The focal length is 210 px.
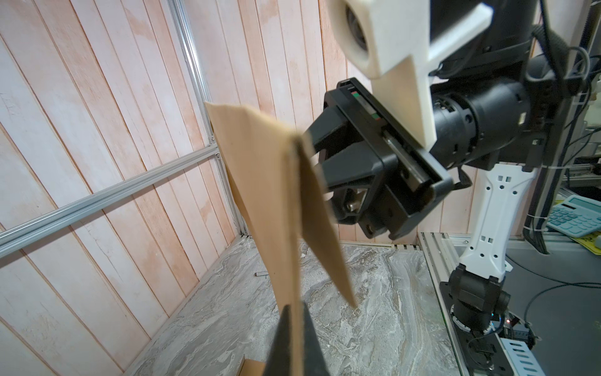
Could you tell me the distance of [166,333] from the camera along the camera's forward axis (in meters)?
0.57

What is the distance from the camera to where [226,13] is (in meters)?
0.66

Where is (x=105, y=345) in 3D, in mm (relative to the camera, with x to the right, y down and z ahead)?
(-444, 335, 489)

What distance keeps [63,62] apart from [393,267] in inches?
37.02

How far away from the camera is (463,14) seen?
73 millimetres

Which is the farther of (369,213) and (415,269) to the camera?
(415,269)

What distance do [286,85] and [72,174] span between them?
0.59 meters

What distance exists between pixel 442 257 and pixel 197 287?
0.78 m

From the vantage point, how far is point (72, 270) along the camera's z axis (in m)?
0.45

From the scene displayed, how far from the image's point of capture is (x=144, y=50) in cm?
60.0

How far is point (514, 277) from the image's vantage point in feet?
1.77

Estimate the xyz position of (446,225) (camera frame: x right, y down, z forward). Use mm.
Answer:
(518, 104, 716)

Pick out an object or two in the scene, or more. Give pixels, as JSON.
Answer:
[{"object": "calculator", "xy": [575, 215]}]

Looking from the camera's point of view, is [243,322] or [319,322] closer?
[319,322]

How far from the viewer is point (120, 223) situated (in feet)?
1.75

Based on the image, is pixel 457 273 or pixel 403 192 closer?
pixel 403 192

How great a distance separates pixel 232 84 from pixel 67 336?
2.445ft

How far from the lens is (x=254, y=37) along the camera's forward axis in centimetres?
66.3
